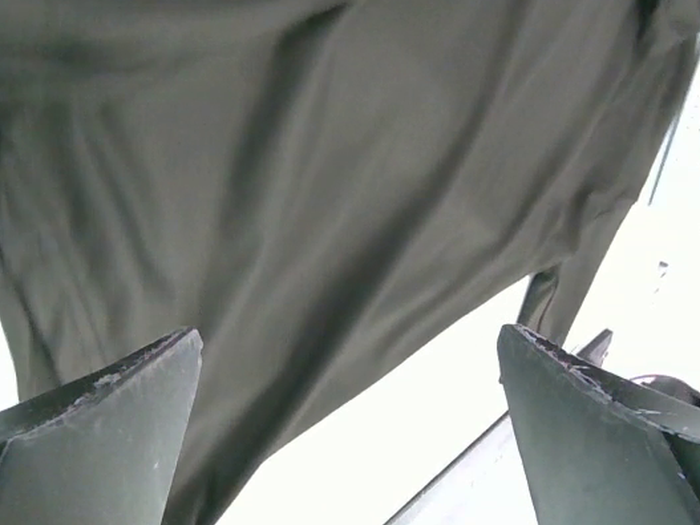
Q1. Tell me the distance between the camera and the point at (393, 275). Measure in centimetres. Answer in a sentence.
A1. The point at (393, 275) lies at roughly 27.5 cm from the camera.

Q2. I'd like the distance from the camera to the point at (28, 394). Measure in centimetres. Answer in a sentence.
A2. Measured from the camera, the point at (28, 394) is 17.6 cm away.

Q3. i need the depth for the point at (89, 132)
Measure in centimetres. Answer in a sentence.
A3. Relative to the camera, the point at (89, 132) sits at a depth of 15.9 cm.

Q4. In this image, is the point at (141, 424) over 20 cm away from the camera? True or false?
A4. false

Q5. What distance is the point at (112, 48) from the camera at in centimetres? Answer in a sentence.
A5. The distance between the lens and the point at (112, 48) is 14.3 cm.

